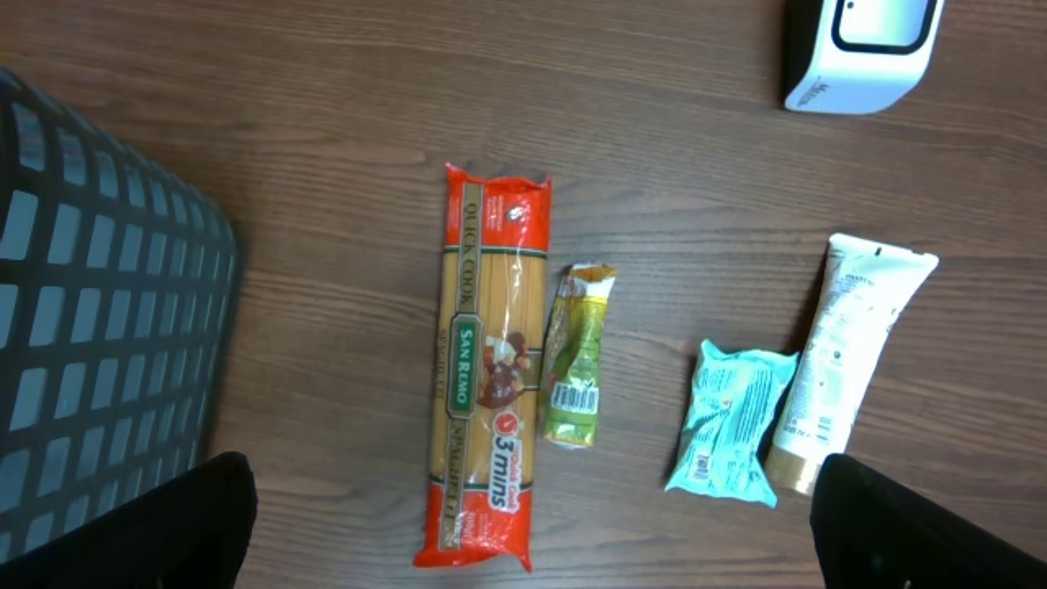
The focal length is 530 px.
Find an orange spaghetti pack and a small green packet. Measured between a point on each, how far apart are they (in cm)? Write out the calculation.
Orange spaghetti pack: at (489, 385), depth ≈ 40.2 cm
Small green packet: at (576, 355), depth ≈ 38.8 cm
Difference in the image plane ≈ 6.8 cm
Depth difference = 40.2 - 38.8 = 1.4 cm
Straight-line distance = sqrt(difference in the image plane^2 + depth difference^2) = sqrt(6.8^2 + 1.4^2) = 6.9 cm
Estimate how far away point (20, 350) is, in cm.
22.4
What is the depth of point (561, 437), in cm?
39.2
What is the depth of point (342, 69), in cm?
44.9
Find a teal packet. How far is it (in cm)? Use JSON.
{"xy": [732, 419], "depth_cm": 42.1}
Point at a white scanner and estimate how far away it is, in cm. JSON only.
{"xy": [859, 48], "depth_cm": 39.3}
